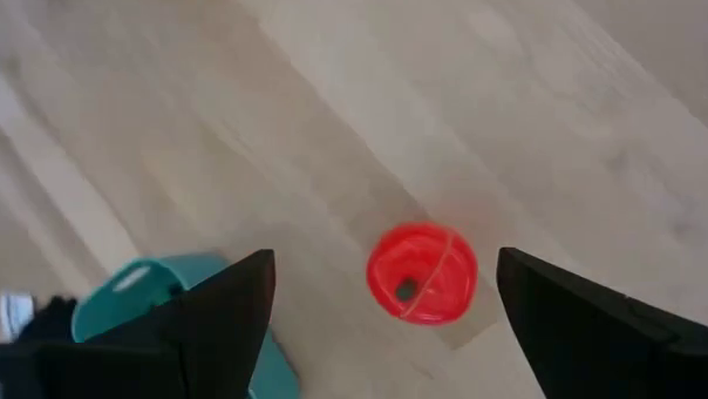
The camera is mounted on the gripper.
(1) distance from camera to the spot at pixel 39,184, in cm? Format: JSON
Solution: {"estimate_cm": 32.3}
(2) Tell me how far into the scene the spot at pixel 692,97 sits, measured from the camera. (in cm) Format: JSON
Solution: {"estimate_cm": 19.9}
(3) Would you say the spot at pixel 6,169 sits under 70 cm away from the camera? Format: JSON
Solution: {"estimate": true}
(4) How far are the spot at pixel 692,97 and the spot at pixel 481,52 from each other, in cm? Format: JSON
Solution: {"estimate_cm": 11.1}
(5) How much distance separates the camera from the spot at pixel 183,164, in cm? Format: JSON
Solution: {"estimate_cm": 28.3}
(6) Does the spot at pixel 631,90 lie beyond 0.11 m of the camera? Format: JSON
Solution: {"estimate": true}
